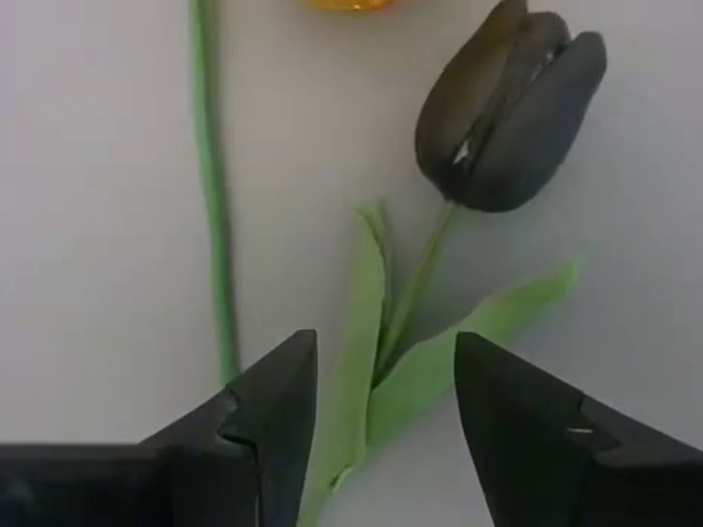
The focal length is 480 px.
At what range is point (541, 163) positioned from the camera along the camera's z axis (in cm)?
10.8

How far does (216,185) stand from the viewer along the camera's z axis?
145 mm

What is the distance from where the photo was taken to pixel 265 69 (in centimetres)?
13.4

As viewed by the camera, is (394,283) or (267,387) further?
(394,283)

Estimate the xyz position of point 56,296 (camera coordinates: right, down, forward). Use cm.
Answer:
(-10.5, 1.2, 16.5)

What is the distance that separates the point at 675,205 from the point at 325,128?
3.79 inches

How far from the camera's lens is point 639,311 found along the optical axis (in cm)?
13.4

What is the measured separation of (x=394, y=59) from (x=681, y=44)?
0.07m

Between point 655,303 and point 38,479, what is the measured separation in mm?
146

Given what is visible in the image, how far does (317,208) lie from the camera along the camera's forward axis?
0.14m

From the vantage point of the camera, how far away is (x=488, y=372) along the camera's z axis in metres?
0.09

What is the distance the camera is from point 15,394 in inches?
7.07

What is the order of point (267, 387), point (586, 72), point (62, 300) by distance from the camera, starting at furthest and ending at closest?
point (62, 300) > point (586, 72) > point (267, 387)

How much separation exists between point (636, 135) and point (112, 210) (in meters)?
0.16

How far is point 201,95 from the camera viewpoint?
139 mm

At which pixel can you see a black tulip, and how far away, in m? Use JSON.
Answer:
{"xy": [510, 107], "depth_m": 0.103}

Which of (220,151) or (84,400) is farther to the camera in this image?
(84,400)

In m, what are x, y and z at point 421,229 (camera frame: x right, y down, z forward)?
(0.020, -0.010, 0.138)
